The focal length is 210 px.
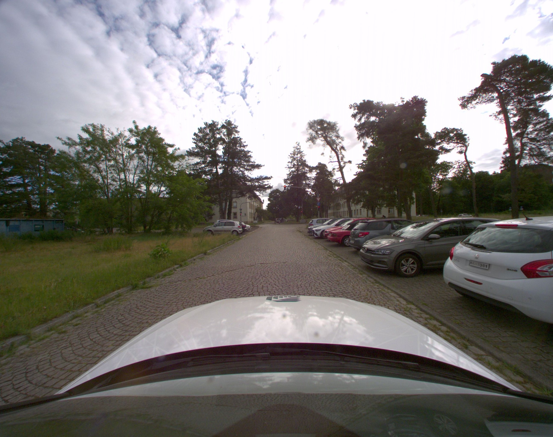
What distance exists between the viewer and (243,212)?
69067 mm

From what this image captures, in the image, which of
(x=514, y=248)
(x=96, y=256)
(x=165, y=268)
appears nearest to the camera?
(x=514, y=248)

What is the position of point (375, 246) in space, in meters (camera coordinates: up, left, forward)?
(-0.81, -2.63, 5.71)

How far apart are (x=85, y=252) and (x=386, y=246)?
1376cm

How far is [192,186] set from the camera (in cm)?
1755

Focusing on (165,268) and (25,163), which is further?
(25,163)

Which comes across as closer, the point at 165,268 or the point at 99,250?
the point at 165,268

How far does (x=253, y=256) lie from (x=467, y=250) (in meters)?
6.79

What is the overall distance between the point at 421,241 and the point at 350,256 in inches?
130

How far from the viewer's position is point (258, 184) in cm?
4308

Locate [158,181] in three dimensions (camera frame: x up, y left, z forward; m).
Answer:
(2.99, 10.28, 17.43)

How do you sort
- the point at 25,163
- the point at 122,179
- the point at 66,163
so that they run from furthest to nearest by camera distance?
the point at 25,163 → the point at 122,179 → the point at 66,163

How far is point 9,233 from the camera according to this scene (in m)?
14.1

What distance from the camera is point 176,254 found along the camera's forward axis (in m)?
8.69

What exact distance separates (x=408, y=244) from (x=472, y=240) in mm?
1877

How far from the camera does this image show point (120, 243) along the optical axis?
11.5 meters

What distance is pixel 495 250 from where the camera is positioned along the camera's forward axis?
2.98 m

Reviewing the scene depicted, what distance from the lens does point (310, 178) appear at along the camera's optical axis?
216ft

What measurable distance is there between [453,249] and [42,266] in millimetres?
12589

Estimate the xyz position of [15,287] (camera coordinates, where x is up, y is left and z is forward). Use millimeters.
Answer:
(-1634, 6289, 4911)

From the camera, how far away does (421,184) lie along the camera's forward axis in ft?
96.9

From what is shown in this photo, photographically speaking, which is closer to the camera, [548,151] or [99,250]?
[99,250]

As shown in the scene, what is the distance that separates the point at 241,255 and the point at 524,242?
26.7 ft
